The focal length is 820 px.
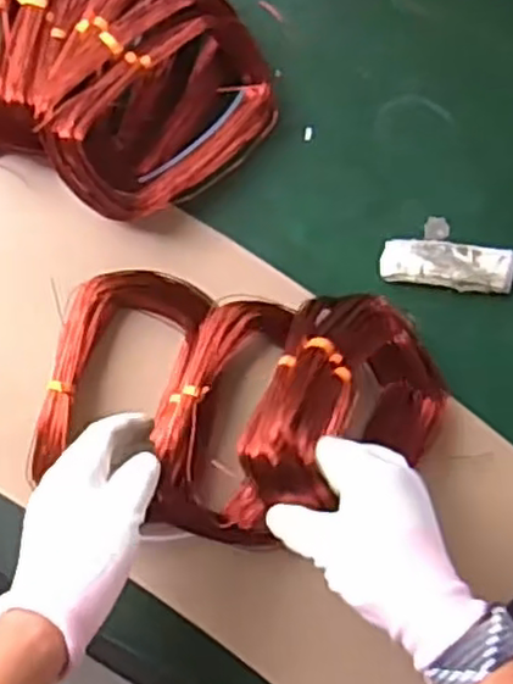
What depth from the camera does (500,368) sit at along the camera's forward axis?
2.101 ft

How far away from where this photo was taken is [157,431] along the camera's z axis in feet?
1.918

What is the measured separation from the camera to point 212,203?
644mm

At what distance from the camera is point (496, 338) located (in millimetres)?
643

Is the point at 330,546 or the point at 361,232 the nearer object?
the point at 330,546

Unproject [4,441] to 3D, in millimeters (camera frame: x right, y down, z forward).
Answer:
(-187, 74, 607)

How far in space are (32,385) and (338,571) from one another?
0.914 feet

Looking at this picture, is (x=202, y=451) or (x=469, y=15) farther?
(x=469, y=15)

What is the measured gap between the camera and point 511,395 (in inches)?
25.08

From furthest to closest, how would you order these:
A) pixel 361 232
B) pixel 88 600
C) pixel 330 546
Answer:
pixel 361 232, pixel 330 546, pixel 88 600

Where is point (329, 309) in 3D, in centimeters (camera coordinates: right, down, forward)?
(5.2, -2.3, 58.2)

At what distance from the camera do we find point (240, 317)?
60.2 centimetres

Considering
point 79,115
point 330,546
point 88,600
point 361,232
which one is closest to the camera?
point 88,600

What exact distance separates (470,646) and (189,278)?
331 mm

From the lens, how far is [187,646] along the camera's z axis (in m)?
0.602

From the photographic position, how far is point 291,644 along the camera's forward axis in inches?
23.94

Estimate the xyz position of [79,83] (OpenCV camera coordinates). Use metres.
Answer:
(-0.127, -0.185, 0.587)

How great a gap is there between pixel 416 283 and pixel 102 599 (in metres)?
0.339

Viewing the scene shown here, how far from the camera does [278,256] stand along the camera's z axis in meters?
0.643

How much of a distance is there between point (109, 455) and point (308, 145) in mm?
303

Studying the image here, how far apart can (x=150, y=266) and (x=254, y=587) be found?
0.255 meters

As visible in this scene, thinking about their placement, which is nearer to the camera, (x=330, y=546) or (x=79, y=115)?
(x=330, y=546)

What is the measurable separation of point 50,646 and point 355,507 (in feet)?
0.607
